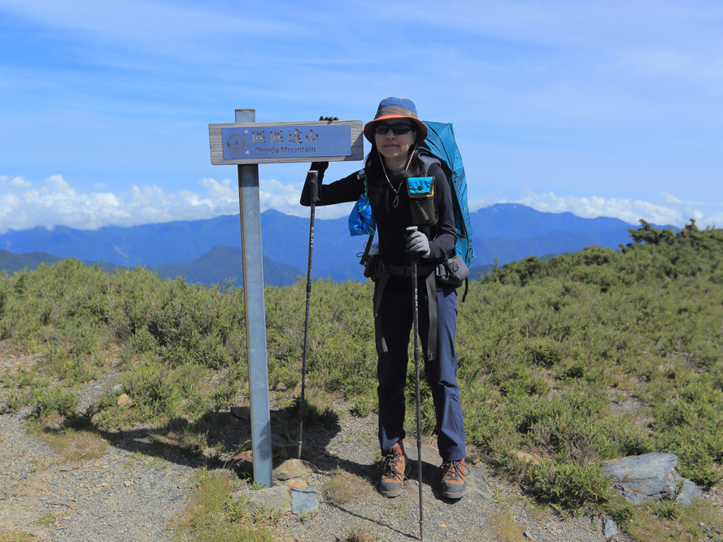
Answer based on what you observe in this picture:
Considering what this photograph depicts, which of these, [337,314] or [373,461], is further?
[337,314]

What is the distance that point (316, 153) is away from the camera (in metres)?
3.66

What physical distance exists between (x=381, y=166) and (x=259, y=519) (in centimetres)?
273

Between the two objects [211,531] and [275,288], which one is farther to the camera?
[275,288]

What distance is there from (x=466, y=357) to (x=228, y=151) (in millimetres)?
4041

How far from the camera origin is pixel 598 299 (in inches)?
373

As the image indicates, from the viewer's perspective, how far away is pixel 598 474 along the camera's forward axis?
13.0 feet

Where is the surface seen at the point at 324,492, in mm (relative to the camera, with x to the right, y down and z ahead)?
(-291, 1756, 3844)

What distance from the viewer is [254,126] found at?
11.8 feet

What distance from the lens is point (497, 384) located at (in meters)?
6.03

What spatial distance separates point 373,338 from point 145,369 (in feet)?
9.46

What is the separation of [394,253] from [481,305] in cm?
552

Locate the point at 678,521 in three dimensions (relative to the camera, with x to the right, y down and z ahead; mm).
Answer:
(2445, 1930, 3733)

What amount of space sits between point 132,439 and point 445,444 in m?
2.81

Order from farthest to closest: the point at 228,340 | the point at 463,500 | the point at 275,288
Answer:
the point at 275,288, the point at 228,340, the point at 463,500

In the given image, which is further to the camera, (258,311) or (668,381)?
(668,381)

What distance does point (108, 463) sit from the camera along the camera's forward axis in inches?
159

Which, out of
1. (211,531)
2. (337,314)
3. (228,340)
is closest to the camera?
(211,531)

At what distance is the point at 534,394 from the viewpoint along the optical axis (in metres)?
5.92

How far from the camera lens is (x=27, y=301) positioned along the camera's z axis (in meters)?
6.66

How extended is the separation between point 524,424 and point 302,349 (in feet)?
9.19

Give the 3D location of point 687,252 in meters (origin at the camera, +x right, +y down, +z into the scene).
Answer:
(9.13, -0.53, 13.56)

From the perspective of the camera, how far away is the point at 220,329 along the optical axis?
20.7 feet
